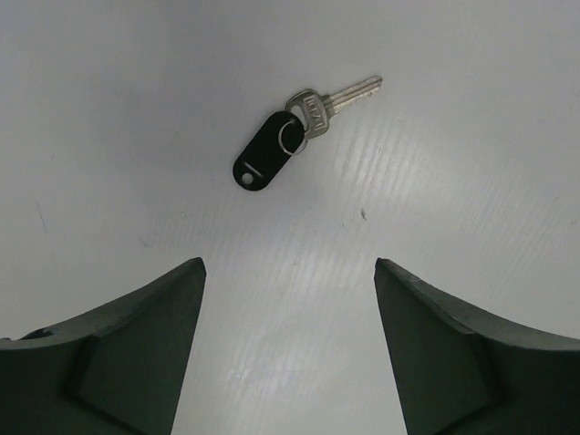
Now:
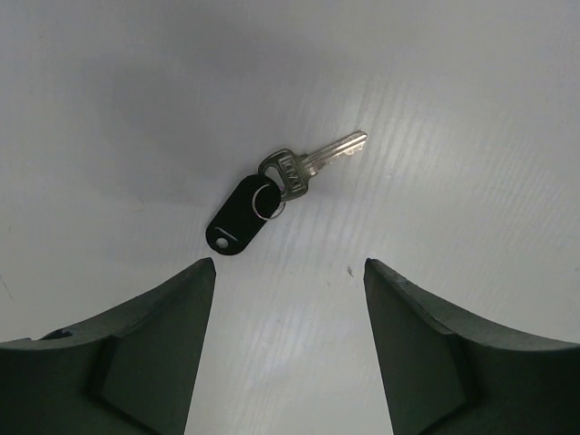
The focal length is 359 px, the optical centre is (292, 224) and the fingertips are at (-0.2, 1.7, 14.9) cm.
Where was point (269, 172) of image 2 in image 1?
[294, 110]
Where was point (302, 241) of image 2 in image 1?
[321, 179]
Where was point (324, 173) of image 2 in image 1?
[343, 114]
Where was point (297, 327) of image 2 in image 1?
[312, 272]
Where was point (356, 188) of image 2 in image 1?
[371, 130]
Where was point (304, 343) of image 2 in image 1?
[317, 289]
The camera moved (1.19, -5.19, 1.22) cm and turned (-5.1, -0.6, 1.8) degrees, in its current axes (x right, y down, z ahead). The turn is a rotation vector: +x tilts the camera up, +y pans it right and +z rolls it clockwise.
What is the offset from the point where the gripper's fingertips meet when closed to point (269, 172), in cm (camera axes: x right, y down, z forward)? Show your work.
Same point in image 1: (294, 110)
Lens distortion: small
Corrected for the turn = (294, 110) rotated by (5.1, 0.6, -1.8) degrees = (294, 74)
Disparity in y = 74 − 172 = -98 px
Pixels from centre = 74 − 224 = -150 px
Depth = (focal length × move down − pixels from centre × move ahead) / disparity = (359 × (-5.19) − (-150) × 1.22) / (-98) = (-1863.21 − (-183)) / (-98) = -1680.21 / (-98) = 17.1 cm
Right of the camera = (x − centre x) × depth / focal length = (269 − 292) × 17.1 / 359 = -1.1 cm
Down from the camera = (y − centre y) × depth / focal length = (172 − 224) × 17.1 / 359 = -2.5 cm
From the fingertips = (right, down, depth) − fingertips = (-1.1, -2.5, 17.1) − (-0.2, 1.7, 14.9) = (-0.9, -4.2, 2.2) cm
Between the fingers? no
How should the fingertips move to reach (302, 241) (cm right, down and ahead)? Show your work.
Same point in image 1: (321, 179)
Lens distortion: small
Corrected for the turn = (321, 179) rotated by (5.1, 0.6, -1.8) degrees = (323, 145)
Disparity in y = 145 − 241 = -96 px
Pixels from centre = 145 − 224 = -79 px
Depth = (focal length × move down − pixels from centre × move ahead) / disparity = (359 × (-5.19) − (-79) × 1.22) / (-96) = (-1863.21 − (-96.38)) / (-96) = -1766.83 / (-96) = 18.4 cm
Right of the camera = (x − centre x) × depth / focal length = (302 − 292) × 18.4 / 359 = 0.5 cm
Down from the camera = (y − centre y) × depth / focal length = (241 − 224) × 18.4 / 359 = 0.9 cm
From the fingertips = (right, down, depth) − fingertips = (0.5, 0.9, 18.4) − (-0.2, 1.7, 14.9) = (0.7, -0.8, 3.5) cm
Between the fingers? no
